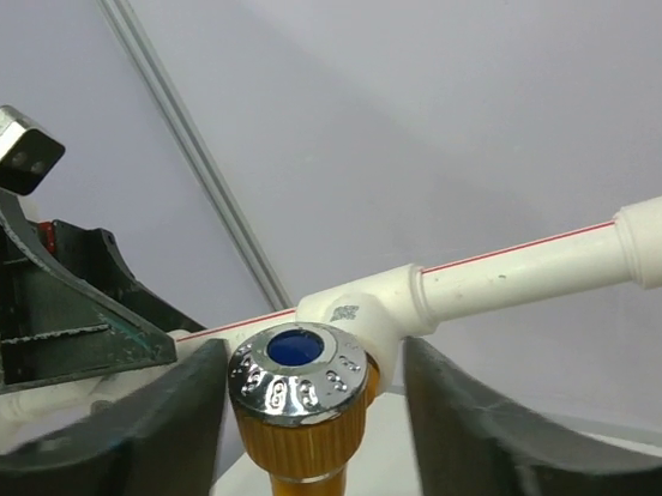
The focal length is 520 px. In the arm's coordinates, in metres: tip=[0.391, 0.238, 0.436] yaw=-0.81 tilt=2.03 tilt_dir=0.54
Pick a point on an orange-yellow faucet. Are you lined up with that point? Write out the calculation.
Orange-yellow faucet: at (302, 380)
Spot straight below the gripper: (314, 347)
Error right in the image: about -0.002 m
Error up in the image: about -0.021 m
Image right, in the arm's axes = (cos(yaw), sin(yaw)) = (cos(-0.81), sin(-0.81)) = (0.689, -0.724)
Image up, in the arm's axes = (-sin(yaw), cos(yaw)) = (0.724, 0.689)
Move = error right * image right + error up * image up = -0.002 * (0.689, -0.724) + (-0.021) * (0.724, 0.689) = (-0.017, -0.013) m
New position = tip + move = (0.391, 0.238) + (-0.017, -0.013) = (0.374, 0.225) m
Length of the move = sqrt((-0.017)^2 + (-0.013)^2) = 0.021 m
Lined up (within 0.02 m)? 0.021 >= 0.02, so no
